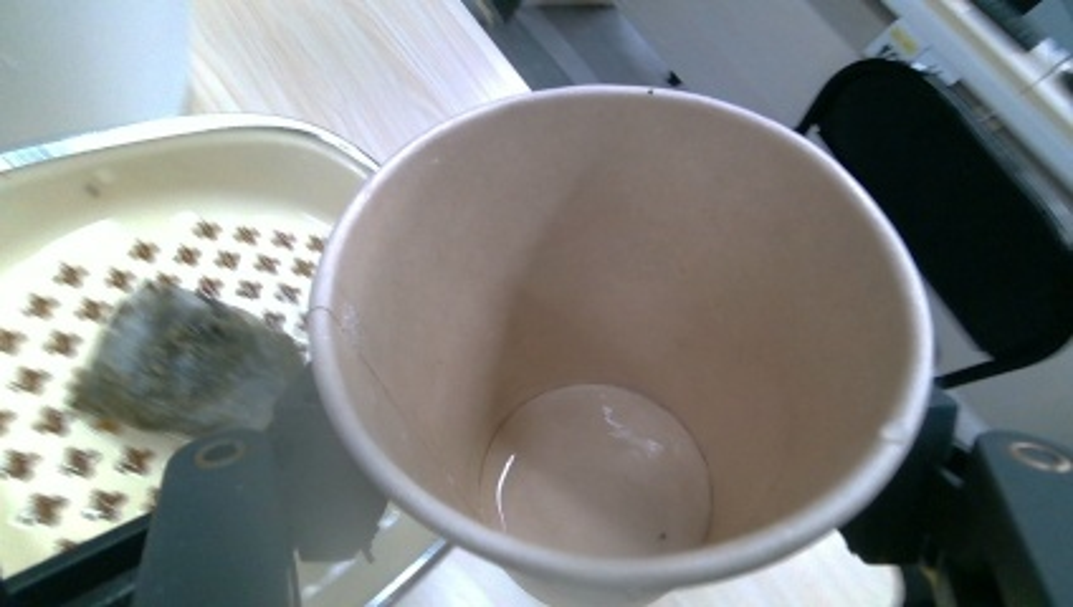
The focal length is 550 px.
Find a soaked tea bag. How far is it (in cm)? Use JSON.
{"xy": [191, 370], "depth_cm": 14.2}
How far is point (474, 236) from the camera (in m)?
0.10
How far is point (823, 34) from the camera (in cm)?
126.8
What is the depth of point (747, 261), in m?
0.09
